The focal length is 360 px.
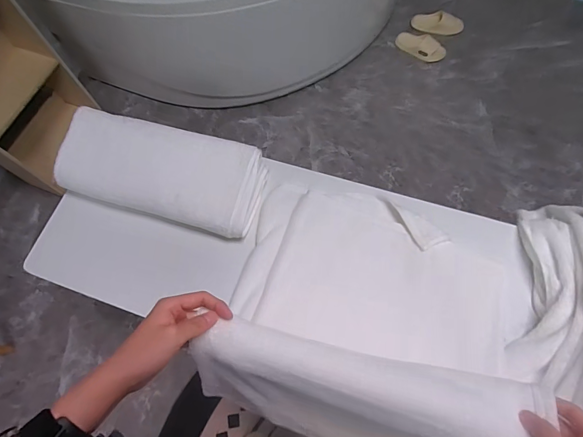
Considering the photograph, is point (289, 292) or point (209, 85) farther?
point (209, 85)

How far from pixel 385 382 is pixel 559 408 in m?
0.184

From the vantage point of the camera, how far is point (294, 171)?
0.753 meters

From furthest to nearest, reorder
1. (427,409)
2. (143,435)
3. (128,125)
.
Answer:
(143,435)
(128,125)
(427,409)

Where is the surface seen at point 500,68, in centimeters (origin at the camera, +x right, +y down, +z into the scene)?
(102.4, -74.0, 180.9)

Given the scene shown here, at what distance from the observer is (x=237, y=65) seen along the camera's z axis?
1.912 m

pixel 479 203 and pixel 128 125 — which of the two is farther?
pixel 479 203

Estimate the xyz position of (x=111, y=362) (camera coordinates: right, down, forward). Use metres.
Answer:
(-0.179, 0.143, 0.347)

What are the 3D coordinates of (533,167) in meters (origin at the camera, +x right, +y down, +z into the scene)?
(1.069, -0.228, 1.640)

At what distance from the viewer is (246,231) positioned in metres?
0.736

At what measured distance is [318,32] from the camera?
74.47 inches

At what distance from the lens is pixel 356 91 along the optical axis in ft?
5.925

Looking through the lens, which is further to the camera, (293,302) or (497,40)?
(497,40)

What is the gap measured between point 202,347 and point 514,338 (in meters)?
0.543

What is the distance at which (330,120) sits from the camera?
1.656 metres

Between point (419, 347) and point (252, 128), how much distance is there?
130.9 centimetres

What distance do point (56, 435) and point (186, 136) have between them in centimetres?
54.4

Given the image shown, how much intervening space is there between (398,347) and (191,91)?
1719 mm

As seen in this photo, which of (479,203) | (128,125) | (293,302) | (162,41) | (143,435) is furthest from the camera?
(162,41)

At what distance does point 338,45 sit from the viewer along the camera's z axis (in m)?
1.943

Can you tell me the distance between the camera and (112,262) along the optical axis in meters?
0.725

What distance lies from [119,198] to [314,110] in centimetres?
111.4

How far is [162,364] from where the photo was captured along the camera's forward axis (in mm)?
369
